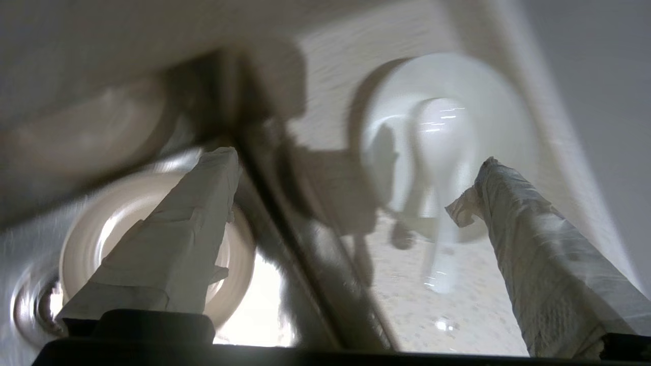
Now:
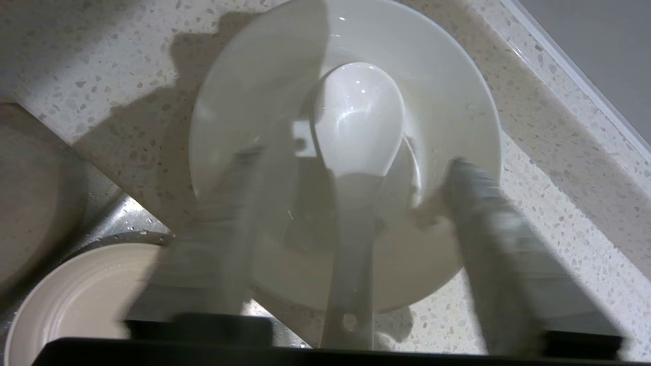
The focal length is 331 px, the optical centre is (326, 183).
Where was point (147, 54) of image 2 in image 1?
[327, 48]
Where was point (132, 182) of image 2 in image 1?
[291, 121]
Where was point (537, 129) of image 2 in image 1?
[545, 183]
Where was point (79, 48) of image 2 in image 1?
[289, 29]
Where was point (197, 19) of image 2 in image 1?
[362, 38]
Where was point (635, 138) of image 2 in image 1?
[603, 207]
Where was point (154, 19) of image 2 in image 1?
[338, 29]
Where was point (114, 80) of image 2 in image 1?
[302, 56]
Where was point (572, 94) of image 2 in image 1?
[574, 166]
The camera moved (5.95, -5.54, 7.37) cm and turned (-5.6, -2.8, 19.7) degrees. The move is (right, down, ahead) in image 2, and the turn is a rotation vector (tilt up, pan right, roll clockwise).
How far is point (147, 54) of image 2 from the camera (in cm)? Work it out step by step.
Same point in image 1: (327, 48)
Lens distortion: small
Corrected for the turn = (327, 48) rotated by (5.6, 2.8, -19.7) degrees = (290, 15)
Disparity in x = 290 - 147 = 143 px
Pixels from centre = 290 - 326 = -36 px
Depth = (focal length * move right - pixels from centre * move ahead) / disparity = (331 * 5.95 - (-36) * 7.37) / 143 = (1969.45 - (-265.32)) / 143 = 2234.77 / 143 = 15.6 cm
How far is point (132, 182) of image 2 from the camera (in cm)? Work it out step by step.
Same point in image 1: (291, 121)
Lens distortion: small
Corrected for the turn = (291, 121) rotated by (5.6, 2.8, -19.7) degrees = (282, 101)
Disparity in x = 282 - 132 = 150 px
Pixels from centre = 282 - 326 = -44 px
Depth = (focal length * move right - pixels from centre * move ahead) / disparity = (331 * 5.95 - (-44) * 7.37) / 150 = (1969.45 - (-324.28)) / 150 = 2293.73 / 150 = 15.3 cm
